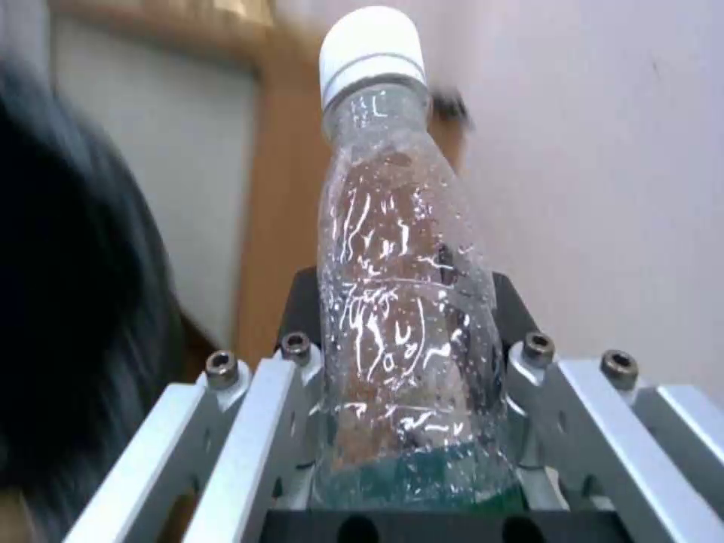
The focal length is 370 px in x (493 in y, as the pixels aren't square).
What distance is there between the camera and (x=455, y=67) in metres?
0.56

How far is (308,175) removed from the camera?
244mm

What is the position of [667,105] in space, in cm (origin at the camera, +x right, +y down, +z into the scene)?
(35.0, -14.3, 42.0)

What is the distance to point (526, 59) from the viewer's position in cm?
50.0

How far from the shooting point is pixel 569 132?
47.7 centimetres

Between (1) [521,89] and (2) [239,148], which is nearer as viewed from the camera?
(2) [239,148]

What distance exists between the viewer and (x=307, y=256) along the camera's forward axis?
0.27 metres

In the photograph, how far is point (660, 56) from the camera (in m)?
0.42

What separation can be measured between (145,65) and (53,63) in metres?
0.20

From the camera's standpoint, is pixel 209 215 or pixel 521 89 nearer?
pixel 209 215

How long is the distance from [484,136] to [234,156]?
1.383 feet

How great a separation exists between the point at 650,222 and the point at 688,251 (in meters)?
0.04

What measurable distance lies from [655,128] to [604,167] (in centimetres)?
5.7

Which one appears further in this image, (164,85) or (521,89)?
(521,89)

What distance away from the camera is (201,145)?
9.07 inches

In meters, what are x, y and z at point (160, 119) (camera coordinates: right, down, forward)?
(-0.141, -0.081, 0.257)

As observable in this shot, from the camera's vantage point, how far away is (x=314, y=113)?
0.23 metres

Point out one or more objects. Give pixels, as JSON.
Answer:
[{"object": "clear bottle", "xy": [400, 287]}]
